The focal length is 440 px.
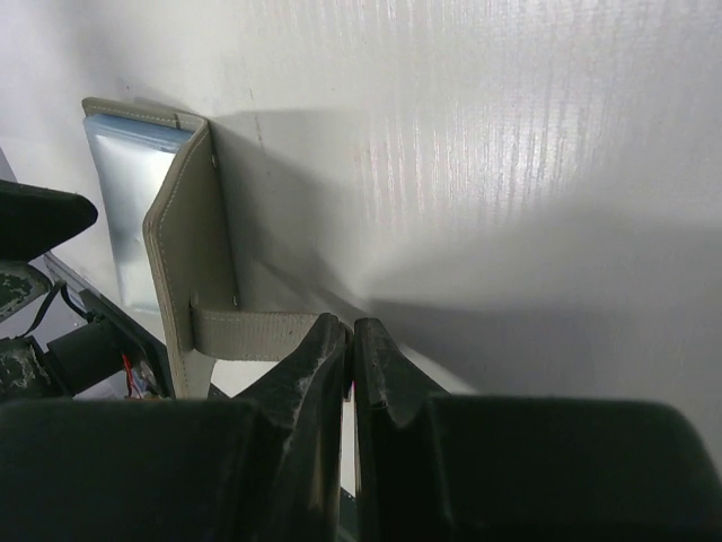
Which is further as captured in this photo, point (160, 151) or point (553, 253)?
point (160, 151)

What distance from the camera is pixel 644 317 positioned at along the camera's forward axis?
92 millimetres

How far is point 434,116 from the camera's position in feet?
0.353

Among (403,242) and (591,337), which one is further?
(403,242)

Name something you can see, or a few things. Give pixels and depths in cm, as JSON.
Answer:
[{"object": "card holder", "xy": [186, 250], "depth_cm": 15.9}]

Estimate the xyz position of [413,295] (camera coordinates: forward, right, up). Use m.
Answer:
(0.139, 0.017, -0.009)

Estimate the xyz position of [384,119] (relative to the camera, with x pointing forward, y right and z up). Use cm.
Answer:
(11.8, 0.7, 4.0)

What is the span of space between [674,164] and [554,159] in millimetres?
21

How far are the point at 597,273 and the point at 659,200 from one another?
20 millimetres

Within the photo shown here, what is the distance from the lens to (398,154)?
0.394 feet

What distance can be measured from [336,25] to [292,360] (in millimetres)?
87

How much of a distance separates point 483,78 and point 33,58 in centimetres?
34.8

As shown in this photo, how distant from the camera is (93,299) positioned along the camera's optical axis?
0.512 metres

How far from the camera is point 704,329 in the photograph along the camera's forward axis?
8.5 cm

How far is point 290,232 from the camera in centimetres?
17.2

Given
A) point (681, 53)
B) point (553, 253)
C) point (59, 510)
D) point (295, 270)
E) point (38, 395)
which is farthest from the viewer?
point (38, 395)

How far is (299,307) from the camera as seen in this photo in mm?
191

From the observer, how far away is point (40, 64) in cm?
30.3
